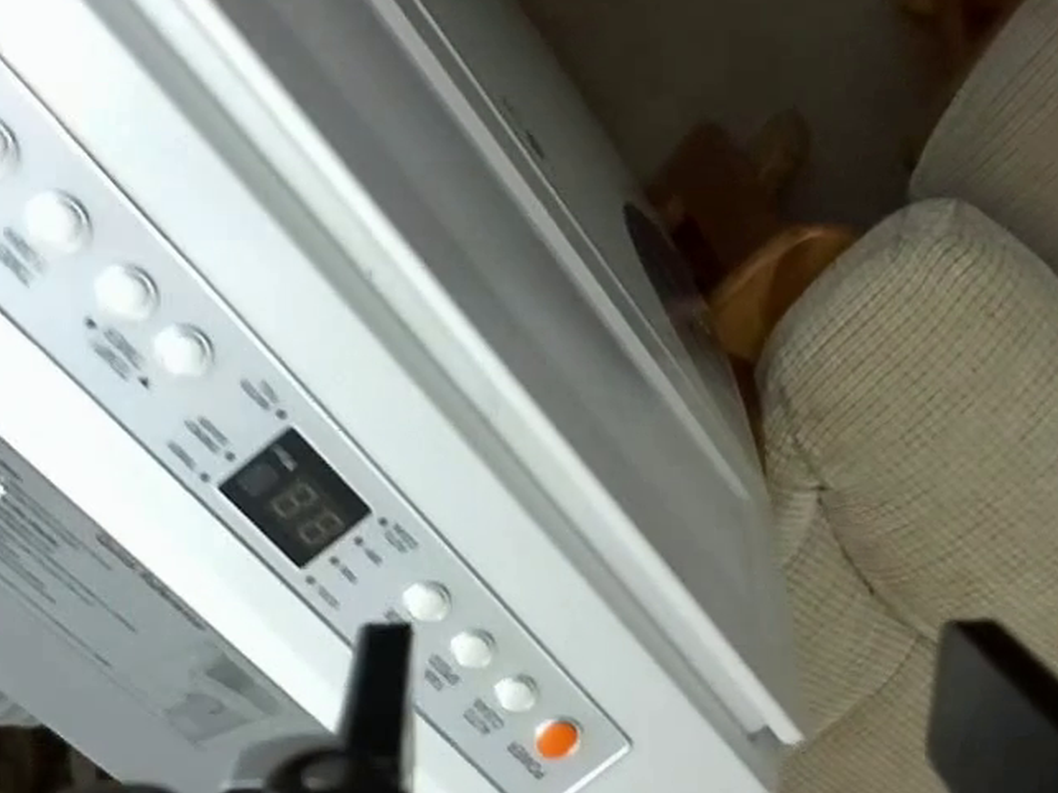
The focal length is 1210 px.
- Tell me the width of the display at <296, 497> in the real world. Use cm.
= 4
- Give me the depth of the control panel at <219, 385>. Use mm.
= 344
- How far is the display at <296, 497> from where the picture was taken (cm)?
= 36
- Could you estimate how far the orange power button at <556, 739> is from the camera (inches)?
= 17
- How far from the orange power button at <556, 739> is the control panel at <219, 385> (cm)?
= 18
